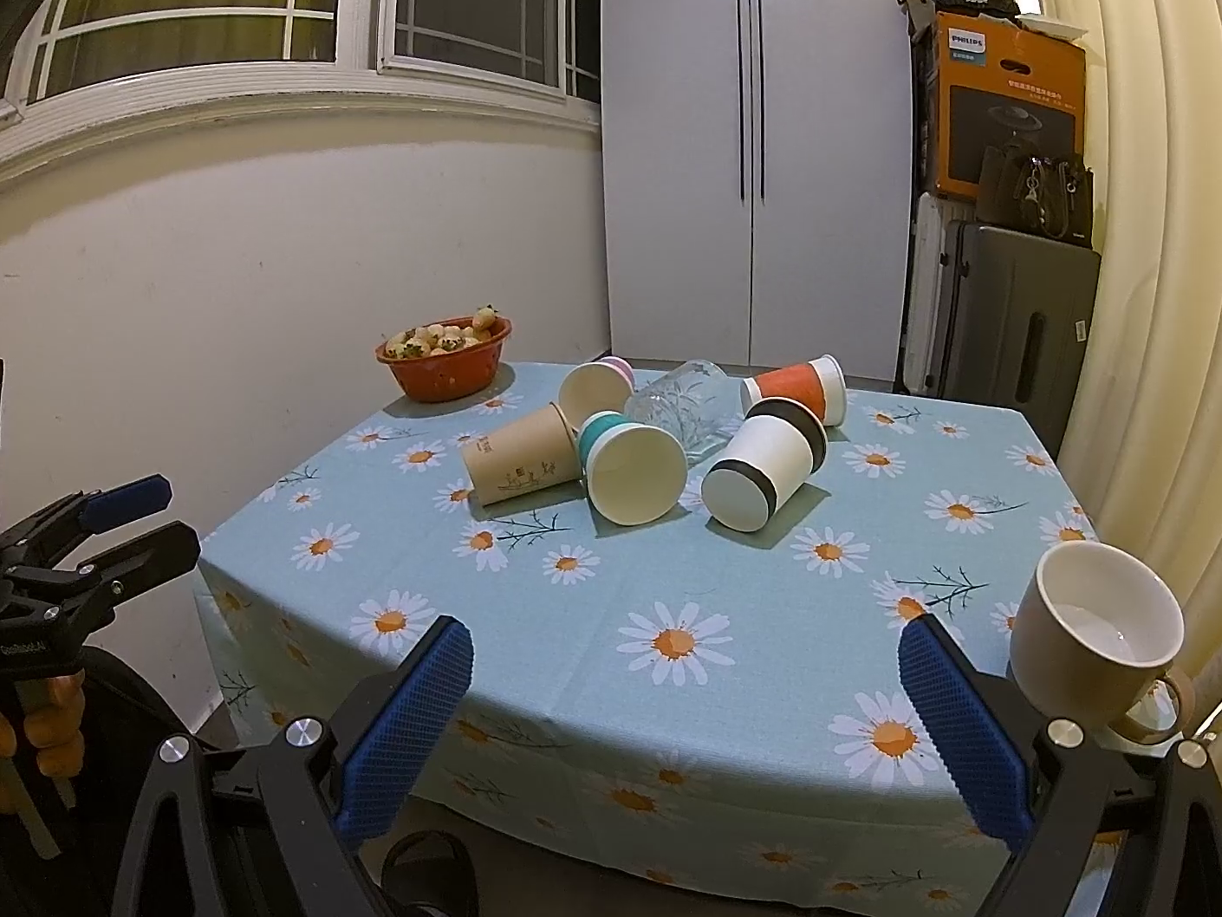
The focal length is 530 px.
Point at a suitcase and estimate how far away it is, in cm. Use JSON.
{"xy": [1010, 334], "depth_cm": 104.2}
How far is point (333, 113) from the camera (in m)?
0.60
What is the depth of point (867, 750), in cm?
22.4
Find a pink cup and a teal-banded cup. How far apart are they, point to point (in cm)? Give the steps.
Pink cup: at (598, 391), depth ≈ 50.4 cm
Teal-banded cup: at (628, 465), depth ≈ 37.6 cm
Difference across the image ≈ 8.5 cm
Depth difference = 50.4 - 37.6 = 12.8 cm
Distance = sqrt(difference across the image^2 + depth difference^2) = sqrt(8.5^2 + 12.8^2) = 15.4 cm
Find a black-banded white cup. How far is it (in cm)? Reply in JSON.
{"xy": [765, 469], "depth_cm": 36.4}
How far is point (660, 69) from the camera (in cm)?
135.4
